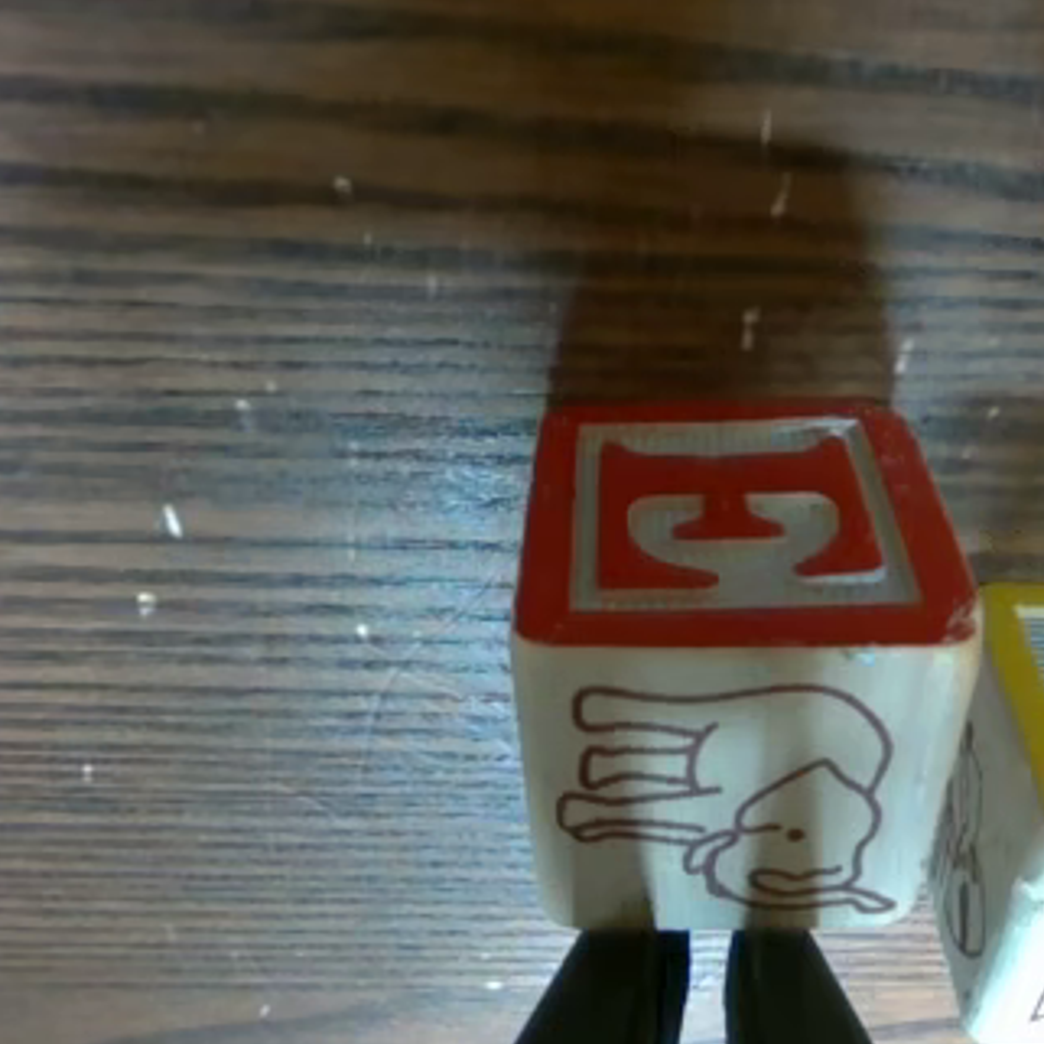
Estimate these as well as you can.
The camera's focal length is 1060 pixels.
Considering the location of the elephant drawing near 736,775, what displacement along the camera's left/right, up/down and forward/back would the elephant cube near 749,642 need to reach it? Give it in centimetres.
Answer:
left: 0.0 cm / down: 0.9 cm / forward: 0.6 cm
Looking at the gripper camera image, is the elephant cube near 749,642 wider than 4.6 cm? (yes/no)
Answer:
no
